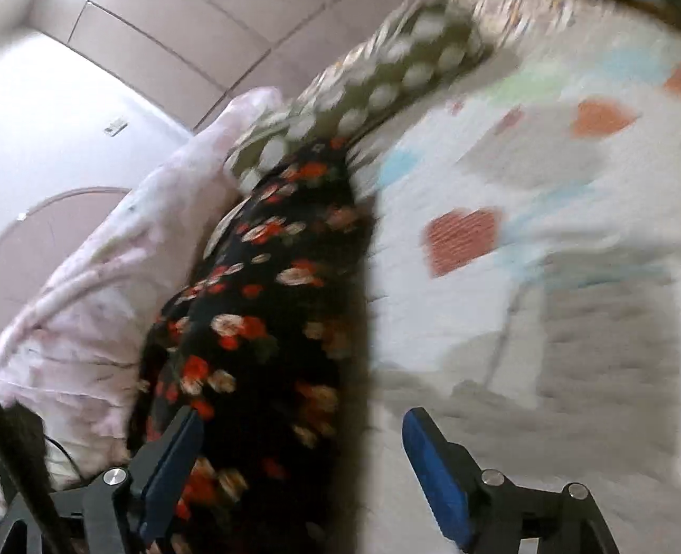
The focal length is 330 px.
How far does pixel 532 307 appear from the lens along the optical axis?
144mm

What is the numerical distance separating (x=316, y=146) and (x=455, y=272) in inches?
10.26

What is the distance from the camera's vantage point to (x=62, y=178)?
45.88 inches

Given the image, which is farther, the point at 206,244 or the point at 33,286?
the point at 33,286

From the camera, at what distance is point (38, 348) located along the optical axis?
0.348 metres

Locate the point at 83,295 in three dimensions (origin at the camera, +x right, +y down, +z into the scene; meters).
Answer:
(-0.413, 0.015, 0.403)

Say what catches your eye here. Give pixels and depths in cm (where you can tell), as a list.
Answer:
- patchwork bedsheet (546,224): 16.4 cm
- garment (255,356)

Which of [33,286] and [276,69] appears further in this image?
[276,69]

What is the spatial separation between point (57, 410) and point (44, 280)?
105.6cm

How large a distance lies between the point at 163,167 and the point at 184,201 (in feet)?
0.371

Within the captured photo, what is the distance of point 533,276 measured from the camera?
0.503 ft

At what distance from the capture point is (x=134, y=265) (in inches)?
18.23

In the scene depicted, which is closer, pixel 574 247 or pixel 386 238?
pixel 574 247

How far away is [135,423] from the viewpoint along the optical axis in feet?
1.389

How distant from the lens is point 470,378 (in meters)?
0.146

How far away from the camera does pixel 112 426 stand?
0.424 metres

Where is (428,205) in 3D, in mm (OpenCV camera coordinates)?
(69, -57, 244)

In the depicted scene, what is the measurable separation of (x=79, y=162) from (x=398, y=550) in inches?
79.52
